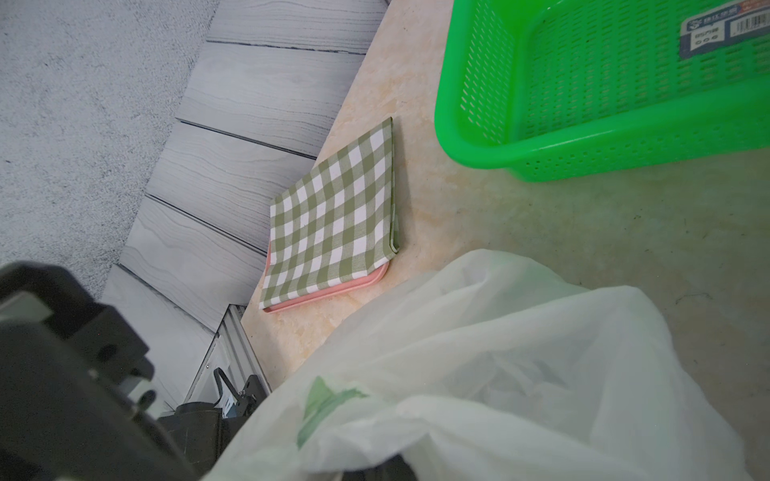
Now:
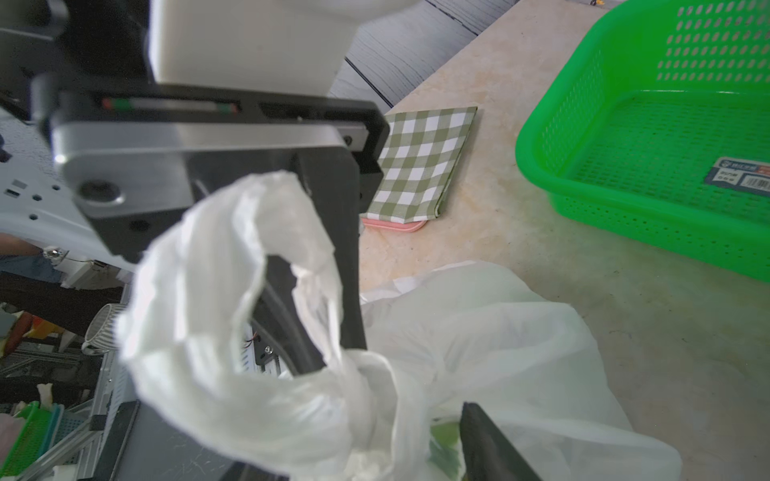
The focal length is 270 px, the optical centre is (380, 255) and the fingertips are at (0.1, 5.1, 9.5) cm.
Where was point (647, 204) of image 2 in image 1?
[628, 122]
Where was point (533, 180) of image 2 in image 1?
[473, 165]
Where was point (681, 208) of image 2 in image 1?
[673, 103]
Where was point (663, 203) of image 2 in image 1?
[646, 108]
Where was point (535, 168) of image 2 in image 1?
[472, 149]
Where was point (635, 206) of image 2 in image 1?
[616, 131]
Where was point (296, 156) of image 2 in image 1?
out of view
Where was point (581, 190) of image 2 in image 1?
[538, 146]
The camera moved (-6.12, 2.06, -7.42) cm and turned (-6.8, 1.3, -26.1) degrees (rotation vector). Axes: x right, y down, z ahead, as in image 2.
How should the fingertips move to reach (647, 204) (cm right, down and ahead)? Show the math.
Same point in image 1: (628, 122)
Lens distortion: small, but non-square pixels can throw off triangulation
Estimated depth ≈ 21.2 cm
Right of the camera ≈ 21.0 cm
Down from the camera ≈ -3.8 cm
From the fingertips = (right, down, depth) − fingertips = (21.0, -3.8, 21.2) − (0.1, 5.1, 9.5) = (20.9, -8.9, 11.7) cm
Would the fingertips close on that exact spot? no
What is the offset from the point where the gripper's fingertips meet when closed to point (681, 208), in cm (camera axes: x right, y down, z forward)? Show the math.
Same point in image 1: (673, 103)
Lens distortion: small, but non-square pixels can throw off triangulation
Estimated depth ≈ 20.1 cm
Right of the camera ≈ 22.5 cm
Down from the camera ≈ -3.3 cm
From the fingertips = (right, down, depth) − fingertips = (22.5, -3.3, 20.1) − (0.1, 5.1, 9.5) = (22.4, -8.4, 10.6) cm
Would the fingertips close on that exact spot? no
